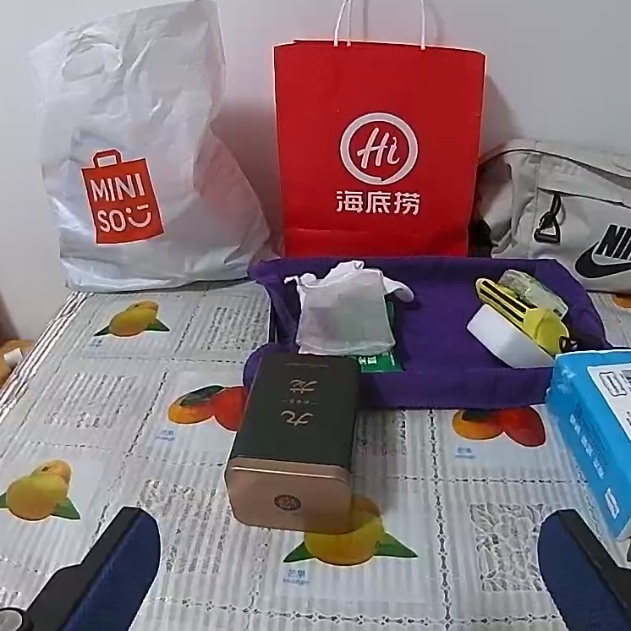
Grasp planning: width of the dark tin box?
a) 4.7 cm
b) 2.8 cm
c) 7.8 cm
d) 12.9 cm
Answer: c
From this vantage point, how far off is the grey Nike pouch?
a) 150.6 cm
b) 55.9 cm
c) 34.1 cm
d) 91.8 cm
Answer: b
Depth of the blue tissue pack from the viewer?
a) 48.3 cm
b) 34.1 cm
Answer: b
The white Miniso bag at pixel (139, 158) vs the red paper bag at pixel (380, 150), which is nearer the lens?
a) the red paper bag
b) the white Miniso bag
Answer: b
What's the camera's distance to the white plastic bag at pixel (342, 315)?
a) 49.6 cm
b) 26.6 cm
Answer: a
In terms of depth, which comes first from the camera: the white sponge or the dark tin box?
a) the white sponge
b) the dark tin box
Answer: b
